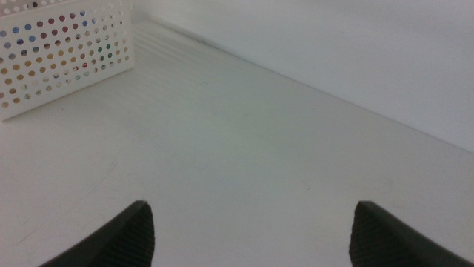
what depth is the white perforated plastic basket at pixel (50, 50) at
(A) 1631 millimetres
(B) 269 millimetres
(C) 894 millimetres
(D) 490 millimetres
D
